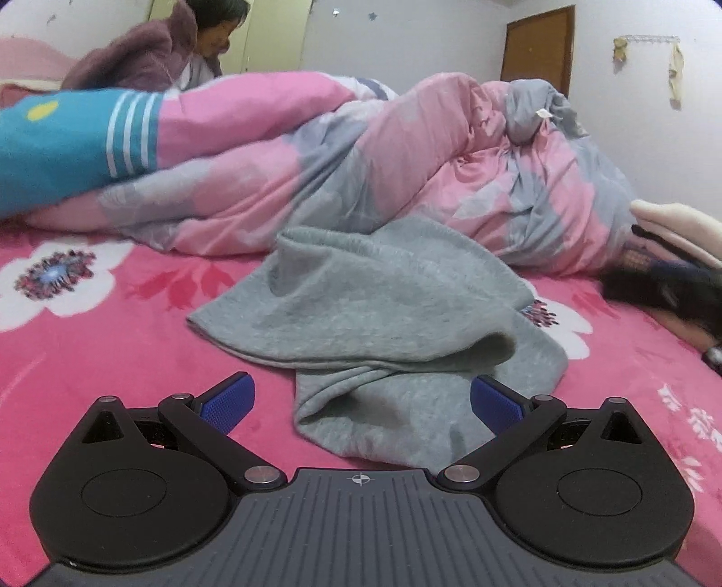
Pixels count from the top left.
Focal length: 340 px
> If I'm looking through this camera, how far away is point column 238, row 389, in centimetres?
12.2 centimetres
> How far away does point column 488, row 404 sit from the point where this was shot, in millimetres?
122 millimetres
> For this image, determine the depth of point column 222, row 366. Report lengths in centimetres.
23.1 centimetres
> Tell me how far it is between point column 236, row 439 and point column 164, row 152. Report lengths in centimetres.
40.0 centimetres
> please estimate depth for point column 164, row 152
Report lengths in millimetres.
377 millimetres
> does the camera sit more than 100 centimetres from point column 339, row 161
no
